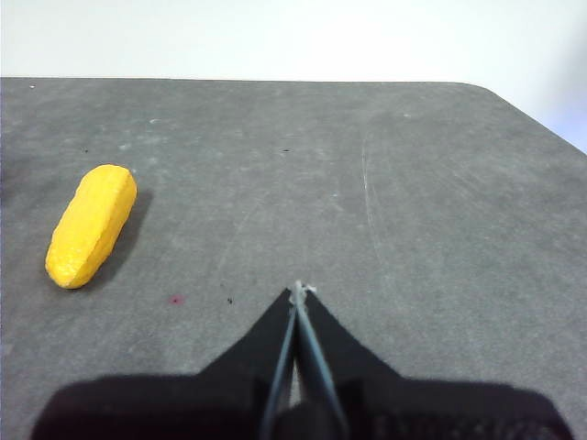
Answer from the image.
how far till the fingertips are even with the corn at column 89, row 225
17.2 cm
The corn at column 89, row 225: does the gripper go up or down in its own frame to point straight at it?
Down
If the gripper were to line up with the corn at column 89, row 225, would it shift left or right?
Left
